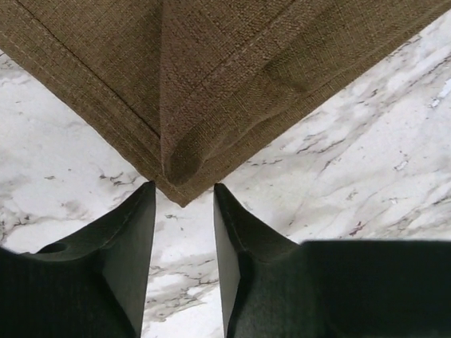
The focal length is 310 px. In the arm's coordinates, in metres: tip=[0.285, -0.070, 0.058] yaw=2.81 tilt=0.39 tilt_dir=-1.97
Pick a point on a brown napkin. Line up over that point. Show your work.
Brown napkin: at (191, 58)
Spot straight below the gripper: (184, 177)
Error right in the image ≈ 0.004 m
Error up in the image ≈ 0.062 m
Image right, in the arm's axes = (cos(yaw), sin(yaw)) = (cos(2.81), sin(2.81)) = (-0.946, 0.326)
Image up, in the arm's axes = (-sin(yaw), cos(yaw)) = (-0.326, -0.946)
Move = error right × image right + error up × image up = 0.004 × (-0.946, 0.326) + 0.062 × (-0.326, -0.946) = (-0.024, -0.057) m
Target = tip + move = (0.285, -0.070) + (-0.024, -0.057) = (0.261, -0.127) m
Length of the move = √((-0.024)² + (-0.057)²) = 0.062 m
Lined up to begin with (within 0.02 m)? 0.062 ≥ 0.02, so no
